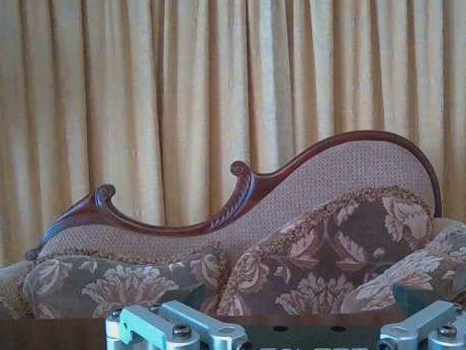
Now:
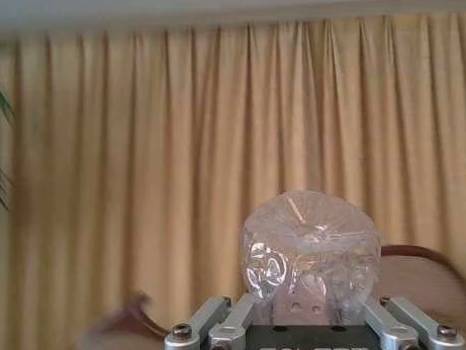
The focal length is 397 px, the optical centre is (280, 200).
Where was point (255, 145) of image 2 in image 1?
[220, 35]
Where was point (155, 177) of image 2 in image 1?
[114, 72]
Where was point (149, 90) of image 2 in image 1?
out of view
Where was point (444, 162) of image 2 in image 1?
[416, 53]
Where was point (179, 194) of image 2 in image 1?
[141, 90]
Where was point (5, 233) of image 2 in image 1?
out of view
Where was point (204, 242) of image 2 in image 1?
[171, 140]
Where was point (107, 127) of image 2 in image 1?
[56, 16]
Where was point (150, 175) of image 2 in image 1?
[108, 69]
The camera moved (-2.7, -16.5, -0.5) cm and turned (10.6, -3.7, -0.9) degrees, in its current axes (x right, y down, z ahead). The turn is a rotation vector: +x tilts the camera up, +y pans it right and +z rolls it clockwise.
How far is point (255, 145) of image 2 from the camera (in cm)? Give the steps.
Match in image 1: (220, 35)
Lens distortion: small
With the camera's turn undone = (220, 35) rotated by (-10.6, 3.7, 0.9) degrees = (251, 116)
Disparity in y = 116 - 145 = -29 px
Pixels from centre = 116 - 200 = -84 px
Depth = (focal length * move down - pixels from centre * move ahead) / disparity = (397 * (-16.5) - (-84) * (-0.5)) / (-29) = (-6550.5 - 42) / (-29) = -6592.5 / (-29) = 227.3 cm
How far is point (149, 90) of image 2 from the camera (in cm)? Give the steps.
Match in image 1: out of view, so can't triangulate
Depth: about 230.9 cm
